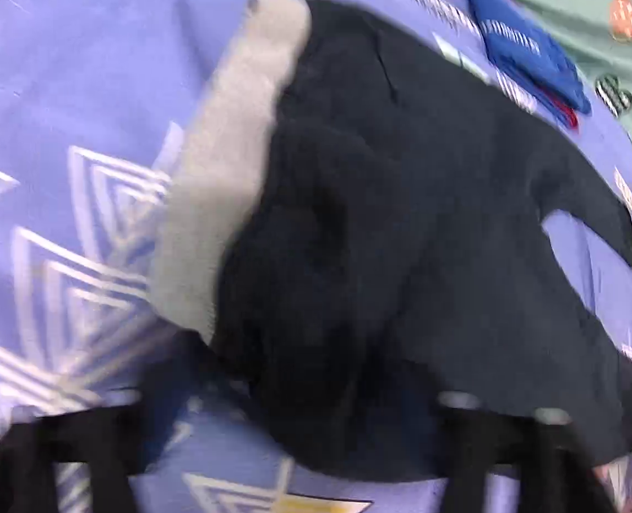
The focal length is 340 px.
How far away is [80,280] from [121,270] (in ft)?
0.06

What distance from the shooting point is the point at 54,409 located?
8.3cm

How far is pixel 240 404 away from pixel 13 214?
0.12 metres

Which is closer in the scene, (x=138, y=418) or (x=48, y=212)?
(x=138, y=418)

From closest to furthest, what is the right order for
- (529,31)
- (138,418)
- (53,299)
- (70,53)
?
1. (138,418)
2. (53,299)
3. (70,53)
4. (529,31)

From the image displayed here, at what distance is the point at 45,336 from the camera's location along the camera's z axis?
95 millimetres

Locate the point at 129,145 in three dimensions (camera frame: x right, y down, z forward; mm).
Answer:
(-90, -54, 140)

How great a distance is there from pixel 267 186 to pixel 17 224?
0.365ft

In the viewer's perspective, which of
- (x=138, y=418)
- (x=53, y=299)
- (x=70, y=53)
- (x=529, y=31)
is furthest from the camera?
(x=529, y=31)

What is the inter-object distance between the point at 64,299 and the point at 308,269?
9.6 centimetres

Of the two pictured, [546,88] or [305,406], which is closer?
[305,406]

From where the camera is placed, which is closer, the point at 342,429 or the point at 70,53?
the point at 342,429

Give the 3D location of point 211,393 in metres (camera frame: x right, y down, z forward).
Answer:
(-0.034, 0.047, 0.104)

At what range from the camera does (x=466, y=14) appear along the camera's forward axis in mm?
344

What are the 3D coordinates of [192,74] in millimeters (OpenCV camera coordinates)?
(-69, -105, 165)

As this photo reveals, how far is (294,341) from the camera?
0.364 ft

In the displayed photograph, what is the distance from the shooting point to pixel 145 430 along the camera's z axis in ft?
0.21

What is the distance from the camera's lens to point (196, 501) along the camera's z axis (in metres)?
0.09

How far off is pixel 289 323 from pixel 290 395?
25 mm

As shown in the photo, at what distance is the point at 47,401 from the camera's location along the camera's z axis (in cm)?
8.3

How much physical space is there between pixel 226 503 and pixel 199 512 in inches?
0.43

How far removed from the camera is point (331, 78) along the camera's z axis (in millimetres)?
160

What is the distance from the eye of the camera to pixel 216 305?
0.357 feet
